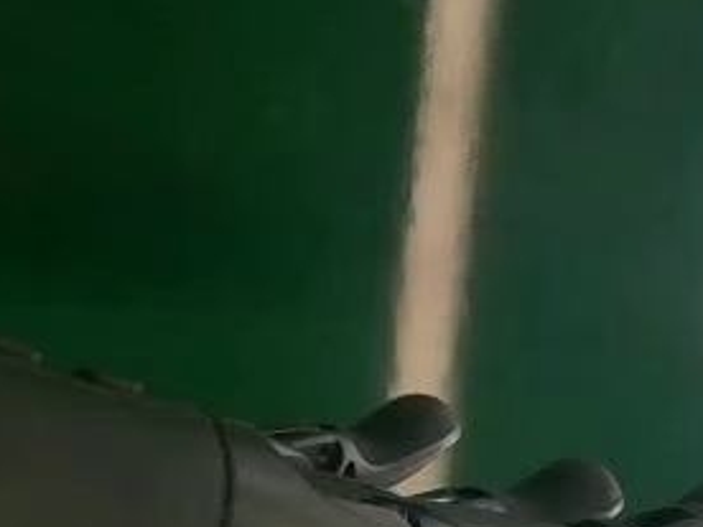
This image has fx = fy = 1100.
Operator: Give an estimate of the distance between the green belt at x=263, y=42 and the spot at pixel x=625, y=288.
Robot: 154 mm
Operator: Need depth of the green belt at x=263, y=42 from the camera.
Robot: 270 mm
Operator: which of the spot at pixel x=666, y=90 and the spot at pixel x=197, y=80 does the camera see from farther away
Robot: the spot at pixel x=666, y=90
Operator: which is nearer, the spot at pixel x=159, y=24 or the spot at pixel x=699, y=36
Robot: the spot at pixel x=159, y=24
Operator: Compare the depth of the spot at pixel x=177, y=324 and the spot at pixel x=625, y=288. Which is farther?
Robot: the spot at pixel x=625, y=288
